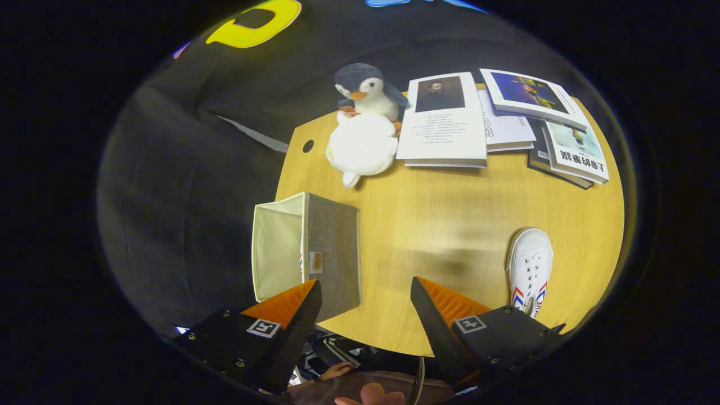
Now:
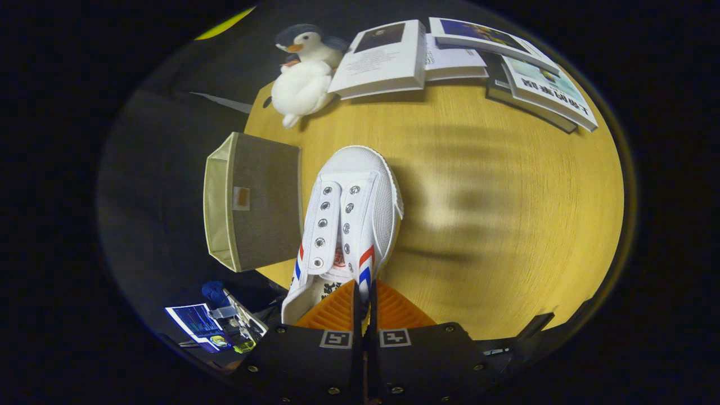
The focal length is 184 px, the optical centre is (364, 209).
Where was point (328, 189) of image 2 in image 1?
moved
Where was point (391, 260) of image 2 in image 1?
hidden
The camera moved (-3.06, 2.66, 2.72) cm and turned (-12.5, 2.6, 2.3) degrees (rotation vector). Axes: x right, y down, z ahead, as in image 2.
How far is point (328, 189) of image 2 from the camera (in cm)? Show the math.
Match in image 1: it moved, so can't triangulate
Depth by eye ≈ 16.4 cm
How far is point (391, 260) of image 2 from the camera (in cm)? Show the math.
Match in image 1: hidden, so can't triangulate
Depth by eye ≈ 29.0 cm
